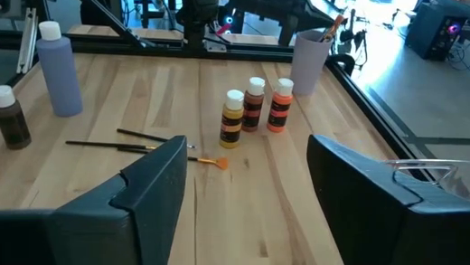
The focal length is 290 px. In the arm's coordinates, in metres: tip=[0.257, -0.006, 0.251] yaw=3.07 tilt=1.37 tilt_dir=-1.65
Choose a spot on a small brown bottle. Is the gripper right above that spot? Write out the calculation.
Small brown bottle: pixel (7, 111)
Where the gripper would land: below the image
Offset right in the image ≈ -0.313 m
Offset up in the image ≈ 0.255 m
Image right, in the arm's axes = (cos(yaw), sin(yaw)) = (cos(3.07), sin(3.07)) = (-0.997, 0.072)
Image up, in the arm's axes = (-sin(yaw), cos(yaw)) = (-0.072, -0.997)
Move = offset right * image right + offset up * image up = -0.313 * (-0.997, 0.072) + 0.255 * (-0.072, -0.997) = (0.294, -0.277) m
New position = tip + move = (0.257, -0.006) + (0.294, -0.277) = (0.551, -0.283) m
Length of the move = sqrt(0.294^2 + (-0.277)^2) = 0.404 m
Lined up (within 0.02 m)? 0.404 >= 0.02, so no
